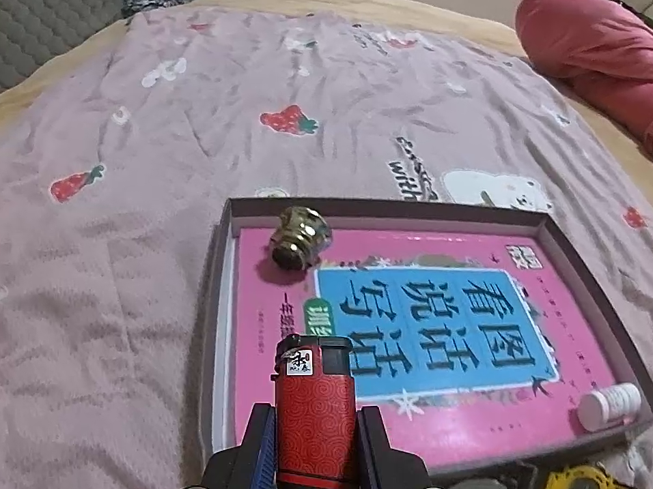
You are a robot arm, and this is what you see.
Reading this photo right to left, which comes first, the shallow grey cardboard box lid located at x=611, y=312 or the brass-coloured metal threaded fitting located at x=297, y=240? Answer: The shallow grey cardboard box lid.
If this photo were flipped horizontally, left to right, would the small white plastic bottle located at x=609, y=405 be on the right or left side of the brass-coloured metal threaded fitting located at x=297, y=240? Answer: Left.
